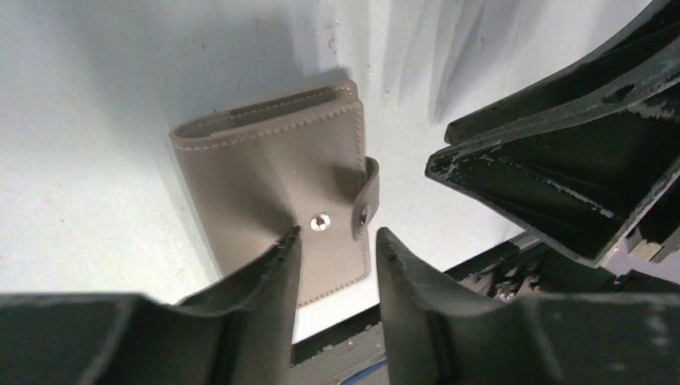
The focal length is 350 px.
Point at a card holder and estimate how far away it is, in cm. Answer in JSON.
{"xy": [273, 184], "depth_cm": 14.4}
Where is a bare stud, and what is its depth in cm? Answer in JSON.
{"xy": [319, 223], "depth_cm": 16.7}
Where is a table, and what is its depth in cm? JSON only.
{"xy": [72, 160], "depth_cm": 11.5}
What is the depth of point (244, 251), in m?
0.16
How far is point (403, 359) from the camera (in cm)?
8.4
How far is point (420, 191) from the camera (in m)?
0.23
